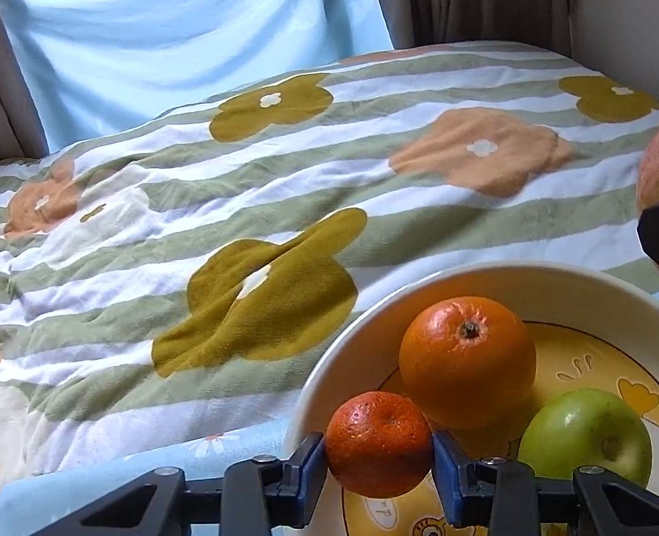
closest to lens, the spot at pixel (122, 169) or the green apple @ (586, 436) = green apple @ (586, 436)
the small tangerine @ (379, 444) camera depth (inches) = 4.8
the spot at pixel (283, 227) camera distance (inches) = 24.8
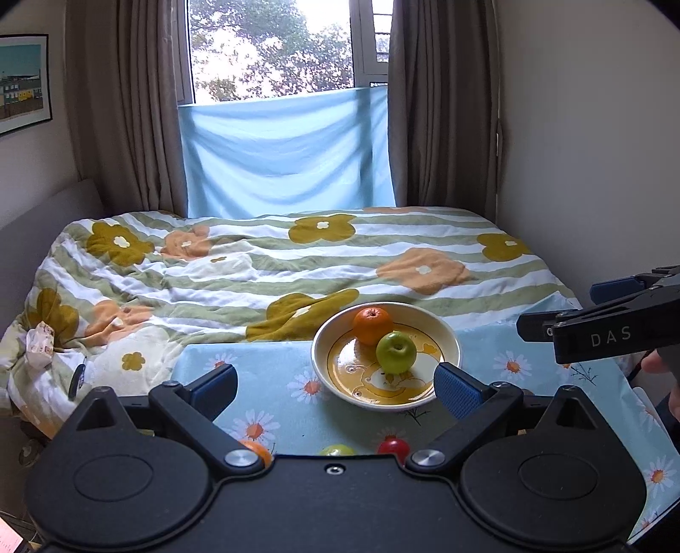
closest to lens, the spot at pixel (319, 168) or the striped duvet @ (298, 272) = striped duvet @ (298, 272)
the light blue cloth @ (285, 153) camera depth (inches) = 59.6
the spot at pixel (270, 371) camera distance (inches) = 16.9
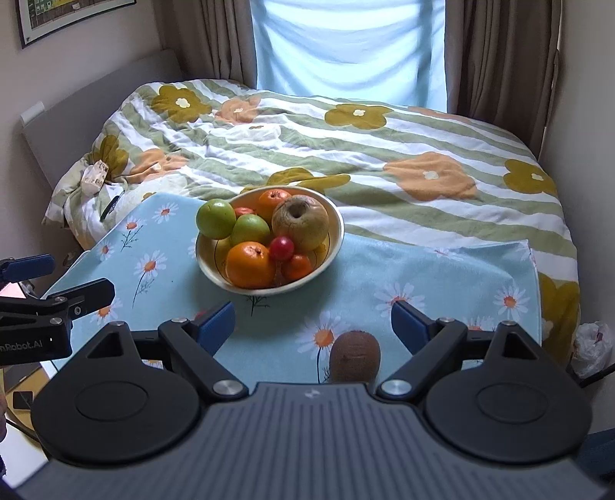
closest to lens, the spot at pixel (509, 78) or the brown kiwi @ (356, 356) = brown kiwi @ (356, 356)
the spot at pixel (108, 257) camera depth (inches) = 16.3
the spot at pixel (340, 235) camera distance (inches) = 14.0
